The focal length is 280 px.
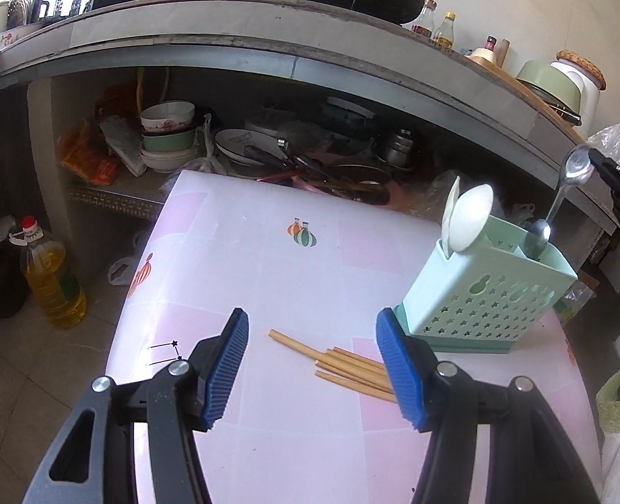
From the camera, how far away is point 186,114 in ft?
1.862

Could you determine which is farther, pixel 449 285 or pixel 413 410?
pixel 449 285

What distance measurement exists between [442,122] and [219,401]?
44.4cm

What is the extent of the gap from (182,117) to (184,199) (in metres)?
0.346

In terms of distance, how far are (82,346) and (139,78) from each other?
804 mm

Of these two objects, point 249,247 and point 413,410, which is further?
point 249,247

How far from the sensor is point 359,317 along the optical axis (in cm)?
28.1

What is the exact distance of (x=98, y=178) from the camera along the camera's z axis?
517 millimetres

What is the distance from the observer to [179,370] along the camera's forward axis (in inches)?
2.87

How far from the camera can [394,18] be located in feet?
1.260

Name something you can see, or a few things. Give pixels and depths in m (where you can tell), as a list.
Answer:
- metal spoon [571, 174]
- grey counter [263, 52]
- mint green utensil holder [483, 292]: 0.209 m
- oil bottle [54, 278]

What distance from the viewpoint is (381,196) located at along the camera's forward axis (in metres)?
0.633

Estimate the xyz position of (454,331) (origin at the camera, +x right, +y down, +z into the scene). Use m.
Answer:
(0.149, 0.083, 0.250)

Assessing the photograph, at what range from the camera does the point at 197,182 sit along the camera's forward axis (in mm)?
396

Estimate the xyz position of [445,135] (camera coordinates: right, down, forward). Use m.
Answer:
(0.423, -0.363, 0.736)

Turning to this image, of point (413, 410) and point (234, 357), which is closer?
point (413, 410)

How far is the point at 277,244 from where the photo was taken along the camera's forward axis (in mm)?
333

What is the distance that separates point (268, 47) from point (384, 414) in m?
0.420
